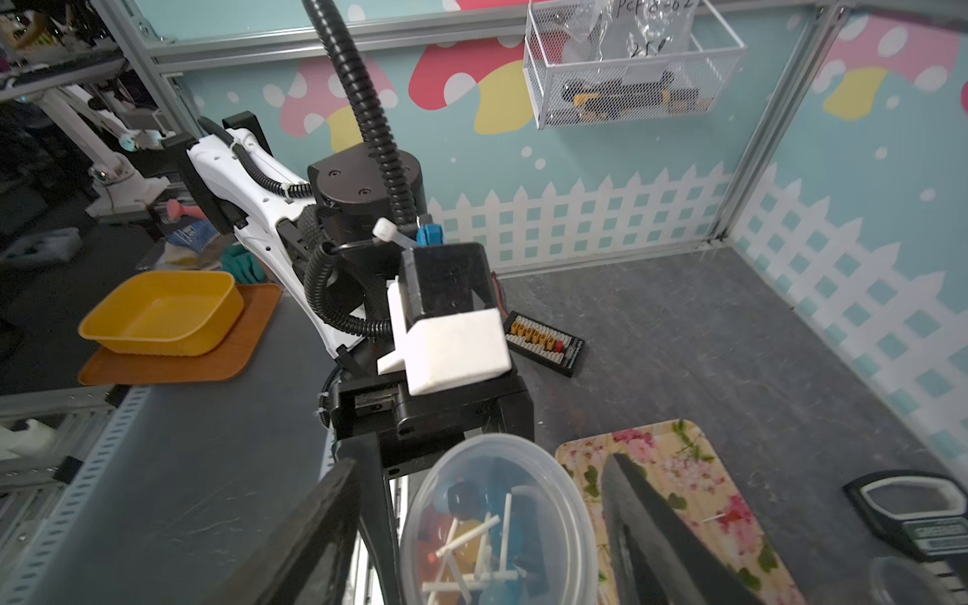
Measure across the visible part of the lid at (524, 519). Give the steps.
Actual span: about 5.4 cm
Endpoints: (407, 519), (589, 519)
Apparent span = 589 - 407 = 182 px
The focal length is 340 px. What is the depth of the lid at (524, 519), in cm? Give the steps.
Distance from the camera = focal length * actual span / apparent span = 340 * 5.4 / 182 = 10.1 cm
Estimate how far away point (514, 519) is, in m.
0.102
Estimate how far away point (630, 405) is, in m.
0.525
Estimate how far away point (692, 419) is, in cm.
50.4
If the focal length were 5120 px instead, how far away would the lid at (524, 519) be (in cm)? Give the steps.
Distance from the camera = focal length * actual span / apparent span = 5120 * 5.4 / 182 = 151.9 cm
